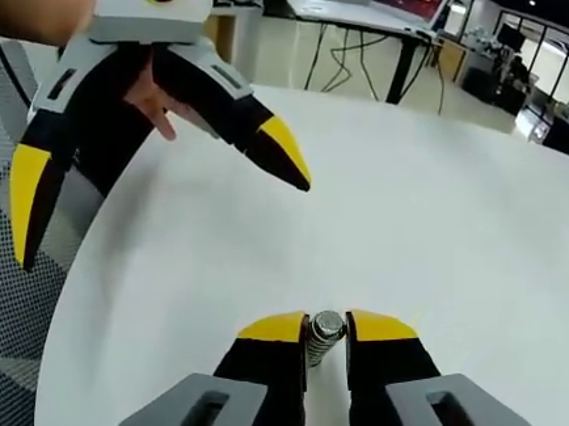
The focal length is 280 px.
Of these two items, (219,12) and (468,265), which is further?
(219,12)

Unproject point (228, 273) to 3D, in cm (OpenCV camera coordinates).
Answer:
(-4.0, 4.2, 19.0)

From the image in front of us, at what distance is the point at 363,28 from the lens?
0.391m

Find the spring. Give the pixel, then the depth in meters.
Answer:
[325,330], 0.119 meters

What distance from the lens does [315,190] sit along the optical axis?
262 mm

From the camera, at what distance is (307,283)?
19.0 centimetres

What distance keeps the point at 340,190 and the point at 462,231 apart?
13.4cm

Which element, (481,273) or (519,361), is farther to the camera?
(481,273)

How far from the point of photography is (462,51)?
3.562 m

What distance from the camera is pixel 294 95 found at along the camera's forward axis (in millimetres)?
433

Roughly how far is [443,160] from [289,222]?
0.258 m

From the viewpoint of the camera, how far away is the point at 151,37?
123mm

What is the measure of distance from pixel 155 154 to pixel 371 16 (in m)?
0.474

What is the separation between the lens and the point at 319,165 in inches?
11.51

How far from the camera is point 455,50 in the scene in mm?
3624

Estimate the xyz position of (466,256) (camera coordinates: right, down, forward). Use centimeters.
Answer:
(16.7, 4.4, 21.7)

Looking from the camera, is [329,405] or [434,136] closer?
[329,405]

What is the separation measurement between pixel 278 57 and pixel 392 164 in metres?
3.531
